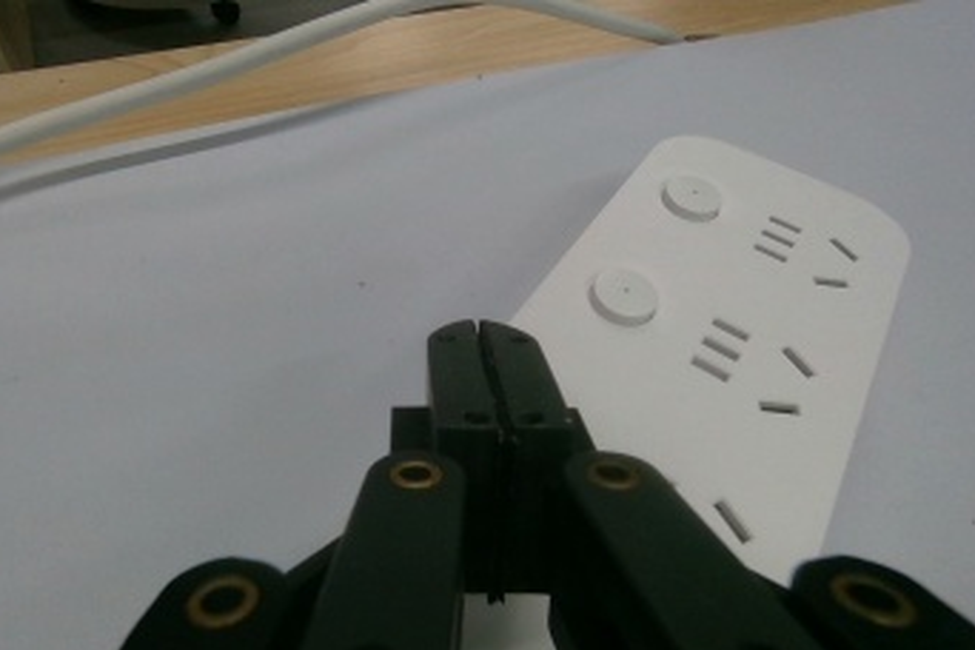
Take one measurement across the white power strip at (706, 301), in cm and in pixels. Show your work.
Physical span ≈ 6.9 cm
Opposite edges: (599, 216), (857, 422)
Apparent span = √((857 - 599)² + (422 - 216)²) = 330 px
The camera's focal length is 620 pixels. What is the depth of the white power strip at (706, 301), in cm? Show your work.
Depth = focal length × physical span / apparent span = 620 × 6.9 / 330 = 13.0 cm
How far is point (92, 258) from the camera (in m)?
0.17
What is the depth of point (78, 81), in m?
0.26
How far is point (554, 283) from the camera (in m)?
0.14
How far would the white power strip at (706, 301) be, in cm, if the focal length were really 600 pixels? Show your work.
Depth = focal length × physical span / apparent span = 600 × 6.9 / 330 = 12.5 cm
